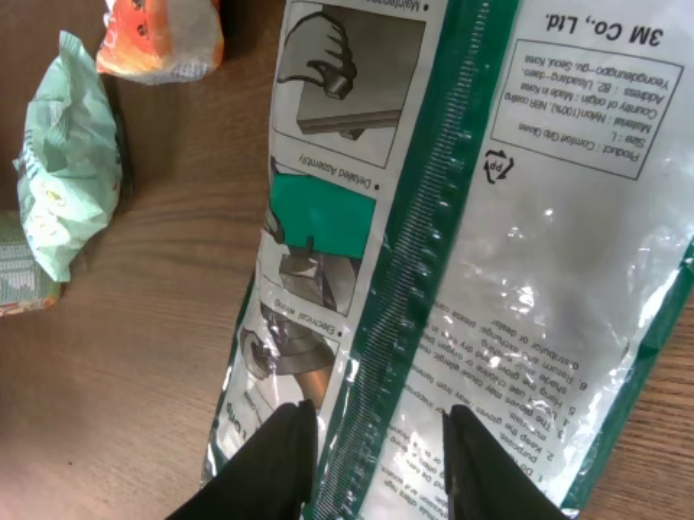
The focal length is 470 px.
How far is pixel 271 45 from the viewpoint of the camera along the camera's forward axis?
17.2cm

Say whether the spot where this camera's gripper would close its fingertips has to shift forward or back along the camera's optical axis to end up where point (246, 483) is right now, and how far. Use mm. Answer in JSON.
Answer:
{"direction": "back", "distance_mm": 31}

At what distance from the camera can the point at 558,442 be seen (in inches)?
4.34

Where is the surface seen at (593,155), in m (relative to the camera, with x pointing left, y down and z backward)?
(-0.051, -0.022, -0.095)

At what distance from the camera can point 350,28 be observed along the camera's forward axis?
0.129 m

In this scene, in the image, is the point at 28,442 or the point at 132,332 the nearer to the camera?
the point at 132,332

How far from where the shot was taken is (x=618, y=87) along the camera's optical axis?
0.295 ft

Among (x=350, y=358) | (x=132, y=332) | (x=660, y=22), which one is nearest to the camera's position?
(x=660, y=22)

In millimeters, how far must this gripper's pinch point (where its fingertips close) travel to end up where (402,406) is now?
45

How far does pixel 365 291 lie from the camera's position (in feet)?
0.455

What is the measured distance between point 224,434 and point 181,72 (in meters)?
0.144

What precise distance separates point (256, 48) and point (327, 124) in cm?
6.4

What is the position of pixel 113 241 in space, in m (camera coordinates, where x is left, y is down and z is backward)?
(0.131, -0.010, -0.269)

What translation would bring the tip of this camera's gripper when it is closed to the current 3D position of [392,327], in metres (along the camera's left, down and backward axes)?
(-0.009, -0.015, -0.041)

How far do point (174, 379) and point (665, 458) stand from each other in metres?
0.215

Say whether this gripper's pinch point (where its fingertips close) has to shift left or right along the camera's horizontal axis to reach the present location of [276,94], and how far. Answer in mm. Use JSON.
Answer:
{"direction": "left", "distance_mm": 26}

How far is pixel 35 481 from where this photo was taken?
1.356 feet

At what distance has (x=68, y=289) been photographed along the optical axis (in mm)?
318

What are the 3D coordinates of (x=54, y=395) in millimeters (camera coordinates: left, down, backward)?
(220, 102, -360)

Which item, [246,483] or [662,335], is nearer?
[246,483]

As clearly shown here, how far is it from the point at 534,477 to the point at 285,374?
0.274 ft

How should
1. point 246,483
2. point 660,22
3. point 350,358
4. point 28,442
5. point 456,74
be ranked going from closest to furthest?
point 246,483
point 660,22
point 456,74
point 350,358
point 28,442

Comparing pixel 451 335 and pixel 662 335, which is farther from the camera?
pixel 451 335

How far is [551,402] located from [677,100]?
0.230 ft

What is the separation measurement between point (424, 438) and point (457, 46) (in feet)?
0.347

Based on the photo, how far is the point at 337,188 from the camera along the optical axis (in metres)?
0.138

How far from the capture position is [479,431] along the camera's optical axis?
0.078m
